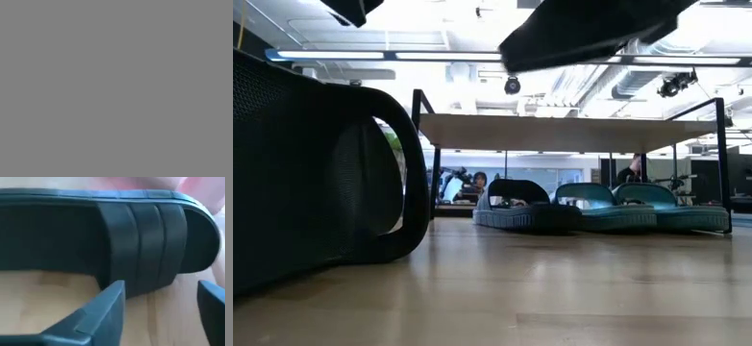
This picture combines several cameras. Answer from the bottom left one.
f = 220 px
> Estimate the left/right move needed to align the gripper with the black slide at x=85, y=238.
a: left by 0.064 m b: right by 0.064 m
a
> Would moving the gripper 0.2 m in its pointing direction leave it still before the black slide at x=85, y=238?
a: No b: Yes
a
